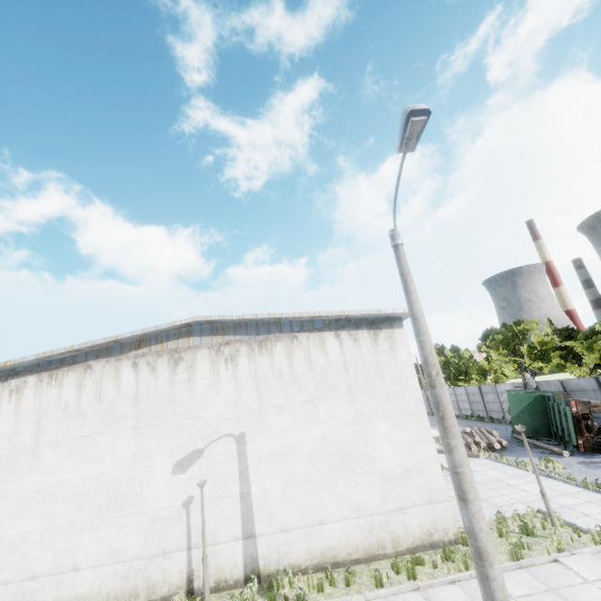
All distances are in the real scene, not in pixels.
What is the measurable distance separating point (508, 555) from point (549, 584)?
151 cm

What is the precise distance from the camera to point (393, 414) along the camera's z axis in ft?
37.1

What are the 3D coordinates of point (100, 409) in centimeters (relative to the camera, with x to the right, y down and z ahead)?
(-742, 405, 1112)

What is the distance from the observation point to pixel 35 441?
423 inches

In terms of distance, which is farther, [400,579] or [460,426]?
[460,426]

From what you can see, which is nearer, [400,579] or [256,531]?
[400,579]

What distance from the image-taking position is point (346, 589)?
871 centimetres

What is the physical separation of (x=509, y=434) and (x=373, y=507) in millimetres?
21332

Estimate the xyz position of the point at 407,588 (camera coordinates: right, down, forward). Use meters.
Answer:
(2.92, 7.87, 8.22)

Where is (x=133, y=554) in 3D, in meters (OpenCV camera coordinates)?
(-5.43, 8.27, 9.78)

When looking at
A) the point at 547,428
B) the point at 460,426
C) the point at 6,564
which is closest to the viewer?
the point at 6,564

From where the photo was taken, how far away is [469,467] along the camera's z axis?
227 inches

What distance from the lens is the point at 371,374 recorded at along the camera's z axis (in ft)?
38.5

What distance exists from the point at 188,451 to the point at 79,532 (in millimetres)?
4090

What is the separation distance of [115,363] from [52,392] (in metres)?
2.38

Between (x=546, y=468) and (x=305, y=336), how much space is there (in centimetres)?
1500

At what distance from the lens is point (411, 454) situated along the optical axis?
1088 centimetres

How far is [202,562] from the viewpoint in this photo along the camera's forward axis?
9062 mm

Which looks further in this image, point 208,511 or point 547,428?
point 547,428

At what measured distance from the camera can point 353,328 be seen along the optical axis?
40.3 feet

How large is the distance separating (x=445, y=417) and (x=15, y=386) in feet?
48.1

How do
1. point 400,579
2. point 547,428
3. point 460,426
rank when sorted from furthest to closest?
point 460,426
point 547,428
point 400,579

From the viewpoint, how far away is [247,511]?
10.2 metres
